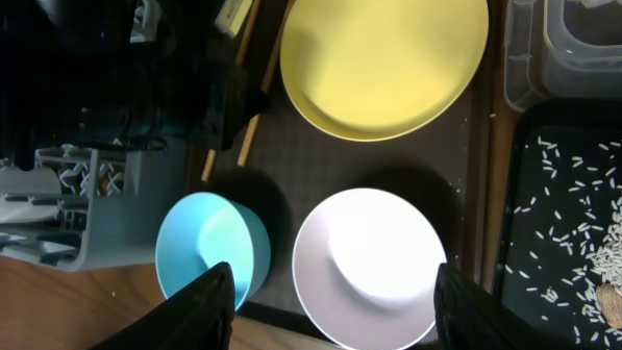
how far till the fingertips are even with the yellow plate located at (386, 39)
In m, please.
0.257 m
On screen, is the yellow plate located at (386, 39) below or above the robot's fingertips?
above
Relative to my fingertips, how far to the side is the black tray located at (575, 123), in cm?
right: 17.6 cm
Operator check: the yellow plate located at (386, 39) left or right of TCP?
right
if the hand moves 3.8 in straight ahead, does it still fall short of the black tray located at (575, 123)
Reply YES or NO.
YES
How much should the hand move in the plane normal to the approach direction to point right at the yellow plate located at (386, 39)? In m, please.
right: 0.049 m, then up: 0.051 m
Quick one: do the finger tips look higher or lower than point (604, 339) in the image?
higher
